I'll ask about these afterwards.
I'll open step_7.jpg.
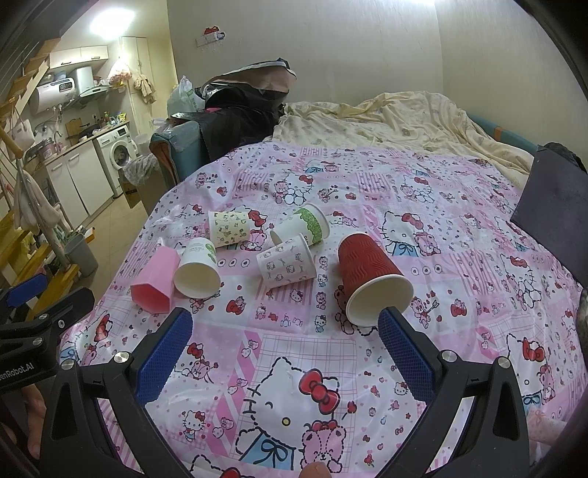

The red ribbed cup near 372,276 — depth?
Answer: roughly 23.6 centimetres
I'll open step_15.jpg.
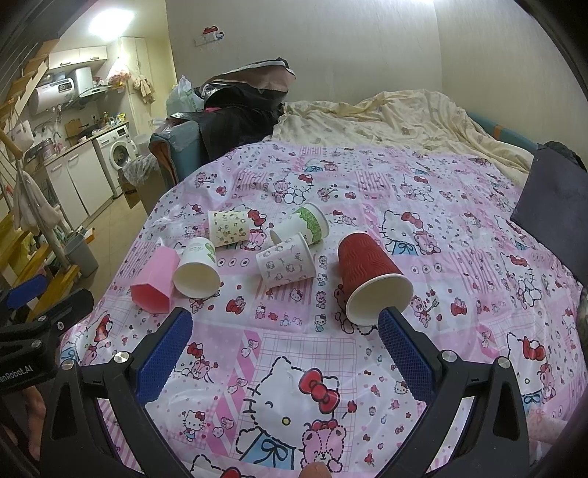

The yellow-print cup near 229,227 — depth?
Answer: roughly 37.7 centimetres
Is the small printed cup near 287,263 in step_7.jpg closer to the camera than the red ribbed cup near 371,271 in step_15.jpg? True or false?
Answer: false
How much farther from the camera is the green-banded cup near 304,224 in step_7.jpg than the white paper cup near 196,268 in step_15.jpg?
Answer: 6.2 centimetres
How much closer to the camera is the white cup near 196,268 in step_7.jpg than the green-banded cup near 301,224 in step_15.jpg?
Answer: 6.2 centimetres
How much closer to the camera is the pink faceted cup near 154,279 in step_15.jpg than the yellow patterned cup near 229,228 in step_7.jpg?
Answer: 10.9 centimetres
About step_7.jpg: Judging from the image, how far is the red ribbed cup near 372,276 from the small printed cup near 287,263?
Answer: roughly 11.4 centimetres
